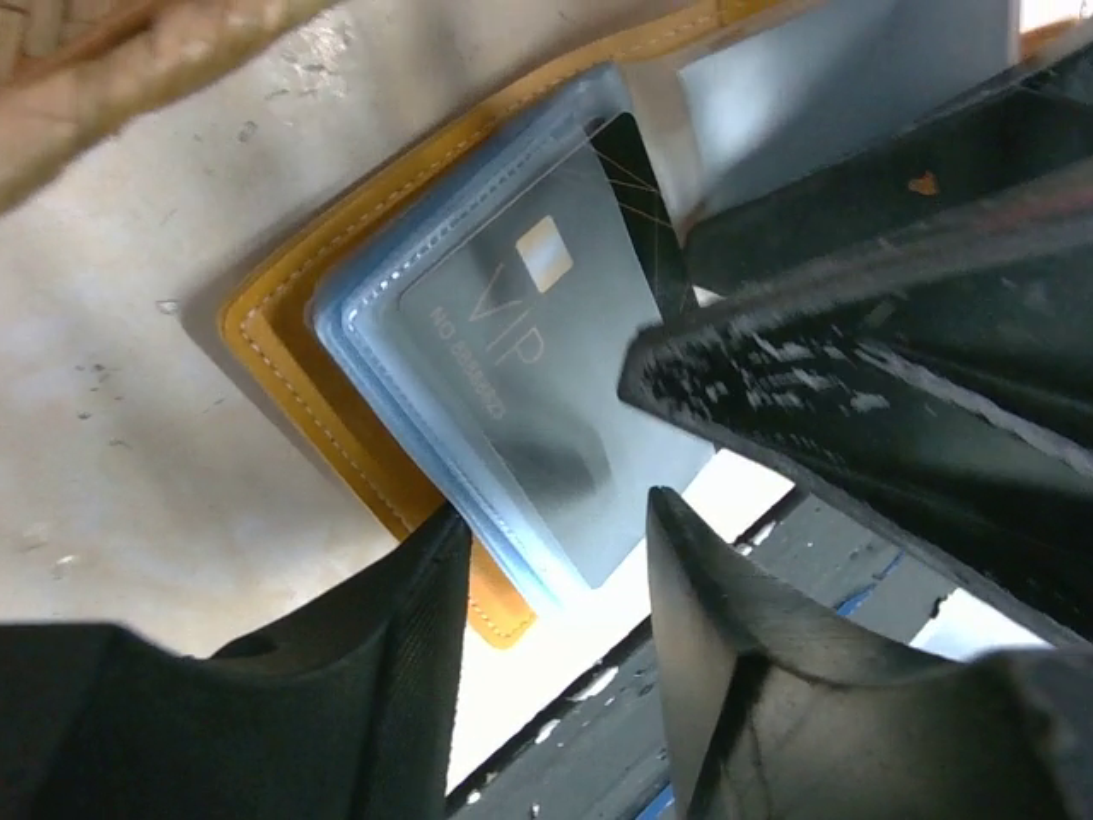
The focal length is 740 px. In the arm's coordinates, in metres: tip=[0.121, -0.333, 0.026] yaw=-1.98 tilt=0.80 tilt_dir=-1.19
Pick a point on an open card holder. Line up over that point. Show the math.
Open card holder: at (287, 351)
Going straight down, the gripper lands at: (559, 503)
Error right in the image ≈ -0.048 m
Error up in the image ≈ 0.037 m
Image right, in the arm's axes = (cos(yaw), sin(yaw)) = (cos(-1.98), sin(-1.98)) = (-0.398, -0.917)
Image up, in the arm's axes = (-sin(yaw), cos(yaw)) = (0.917, -0.398)
Move = error right × image right + error up × image up = -0.048 × (-0.398, -0.917) + 0.037 × (0.917, -0.398) = (0.053, 0.029) m
New position = tip + move = (0.121, -0.333) + (0.053, 0.029) = (0.174, -0.304) m
Length of the move = √(0.053² + 0.029²) = 0.060 m
Lined up already (within 0.02 m)? 0.060 ≥ 0.02, so no
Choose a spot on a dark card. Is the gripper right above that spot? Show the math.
Dark card: at (543, 378)
Going straight down, the gripper lands at: (559, 503)
Error right in the image ≈ -0.004 m
Error up in the image ≈ 0.028 m
Image right, in the arm's axes = (cos(yaw), sin(yaw)) = (cos(-1.98), sin(-1.98)) = (-0.398, -0.917)
Image up, in the arm's axes = (-sin(yaw), cos(yaw)) = (0.917, -0.398)
Move = error right × image right + error up × image up = -0.004 × (-0.398, -0.917) + 0.028 × (0.917, -0.398) = (0.027, -0.007) m
New position = tip + move = (0.121, -0.333) + (0.027, -0.007) = (0.148, -0.340) m
Length of the move = √(0.027² + (-0.007)²) = 0.028 m
Lined up (within 0.02 m)? 0.028 ≥ 0.02, so no
